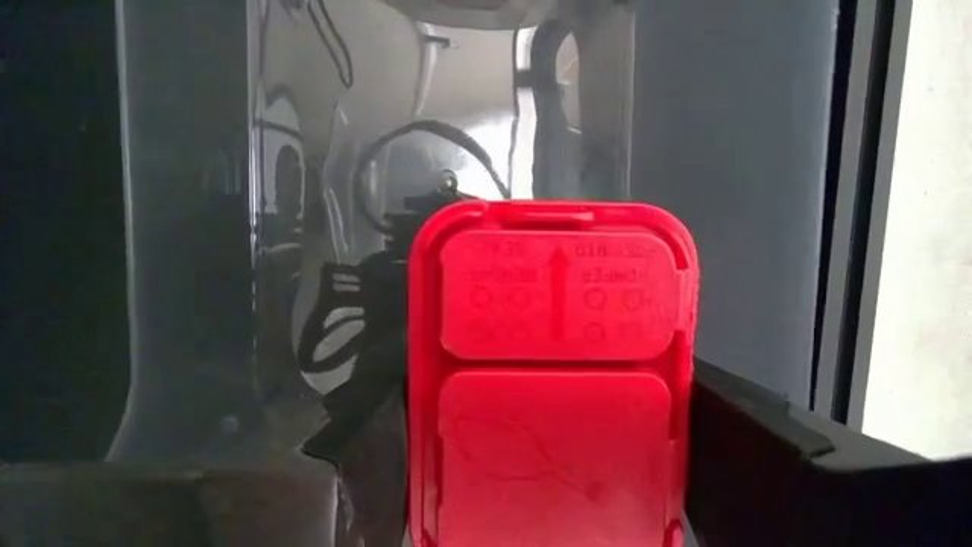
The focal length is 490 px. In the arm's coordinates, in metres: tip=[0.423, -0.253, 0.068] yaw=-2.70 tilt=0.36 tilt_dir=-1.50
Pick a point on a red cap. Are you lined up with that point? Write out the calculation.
Red cap: pixel (550, 382)
Spot straight below the gripper: (537, 363)
Gap right in the image ≈ -0.007 m (as if seen from straight overhead; perspective puts the point's pixel right of the landing spot)
Gap up in the image ≈ 0.004 m
Image right, in the arm's axes = (cos(yaw), sin(yaw)) = (cos(-2.70), sin(-2.70)) = (-0.904, -0.427)
Image up, in the arm's axes = (-sin(yaw), cos(yaw)) = (0.427, -0.904)
Move = gap right × image right + gap up × image up = -0.007 × (-0.904, -0.427) + 0.004 × (0.427, -0.904) = (0.008, -0.001) m
Target = tip + move = (0.423, -0.253) + (0.008, -0.001) = (0.431, -0.254) m
Length of the move = √(0.008² + (-0.001)²) = 0.008 m
Lined up (within 0.02 m)? 0.008 < 0.02, so yes
